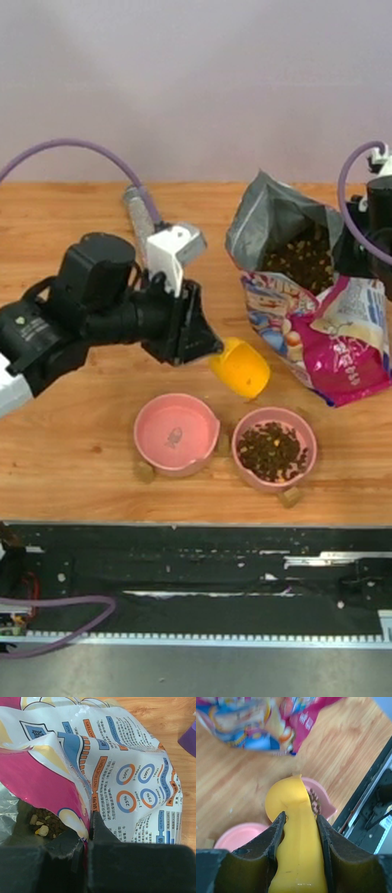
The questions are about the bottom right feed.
From the viewpoint of this photo, the yellow scoop near (290, 794) is 169 millimetres away.
The camera is separated from pixel (336, 823) by 476 millimetres.
Of pixel (209, 869) and pixel (216, 745), nearest the camera position is pixel (209, 869).
Given pixel (323, 869) and pixel (361, 754), the farther one from the lens is pixel (361, 754).
